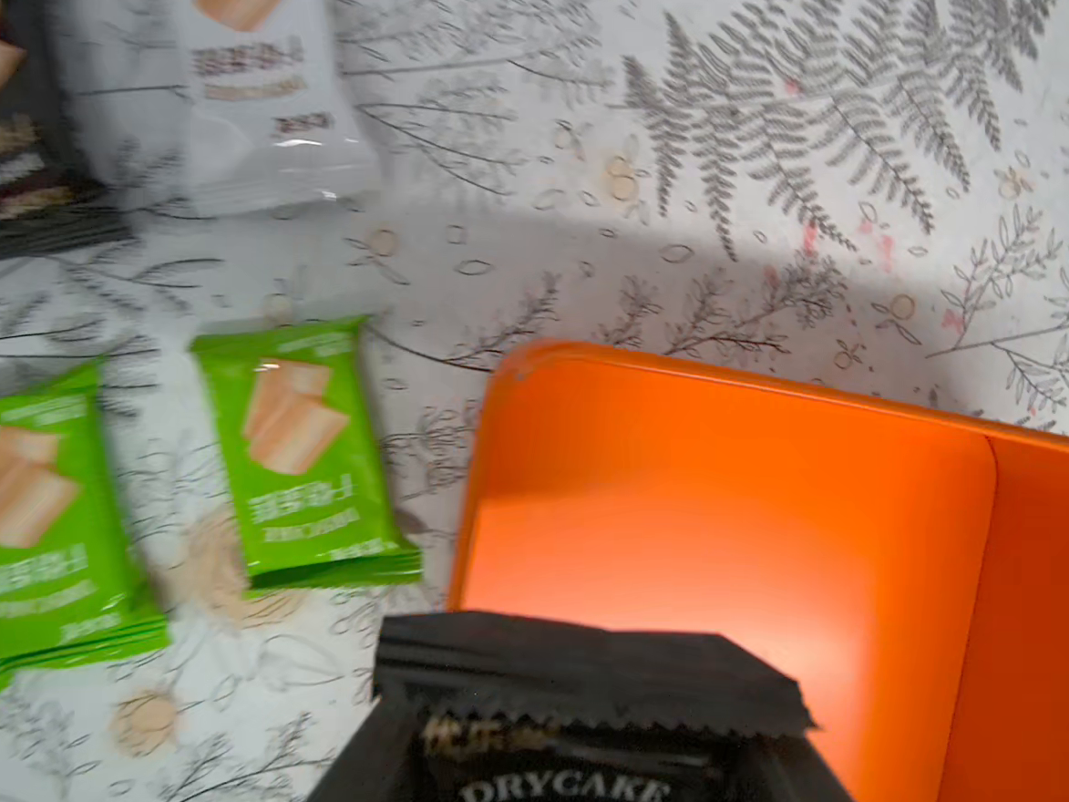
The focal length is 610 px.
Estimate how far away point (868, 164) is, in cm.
20.9
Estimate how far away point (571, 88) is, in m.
0.196
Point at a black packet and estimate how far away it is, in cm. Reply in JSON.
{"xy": [11, 194], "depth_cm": 16.8}
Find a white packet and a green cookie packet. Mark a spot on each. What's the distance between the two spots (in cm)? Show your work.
White packet: pixel (278, 149), depth ≈ 17.5 cm
Green cookie packet: pixel (314, 513), depth ≈ 18.3 cm
Difference across the image ≈ 10.0 cm
Depth difference = 18.3 - 17.5 = 0.8 cm
Total distance = √(difference across the image² + depth difference²) = √(10.0² + 0.8²) = 10.0 cm
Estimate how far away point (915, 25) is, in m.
0.208
